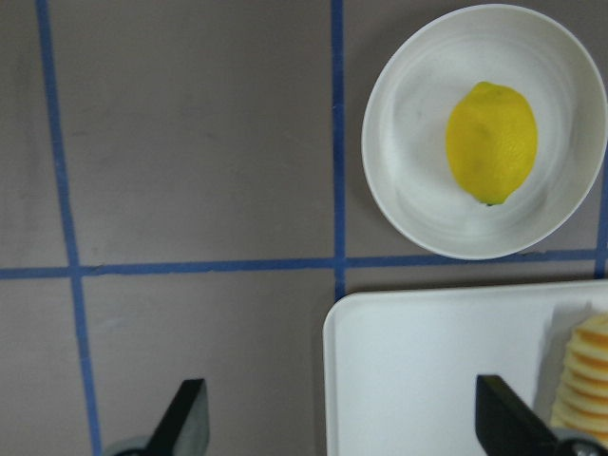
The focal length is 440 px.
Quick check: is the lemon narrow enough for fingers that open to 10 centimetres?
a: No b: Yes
b

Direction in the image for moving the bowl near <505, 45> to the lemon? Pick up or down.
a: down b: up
a

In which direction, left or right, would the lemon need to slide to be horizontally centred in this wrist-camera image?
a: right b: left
b

